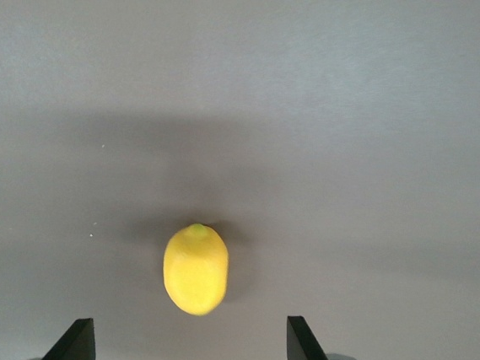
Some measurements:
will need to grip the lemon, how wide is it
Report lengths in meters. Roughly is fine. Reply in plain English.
Just about 0.06 metres.
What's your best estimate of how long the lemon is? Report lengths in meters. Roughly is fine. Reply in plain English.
Somewhere around 0.08 metres.
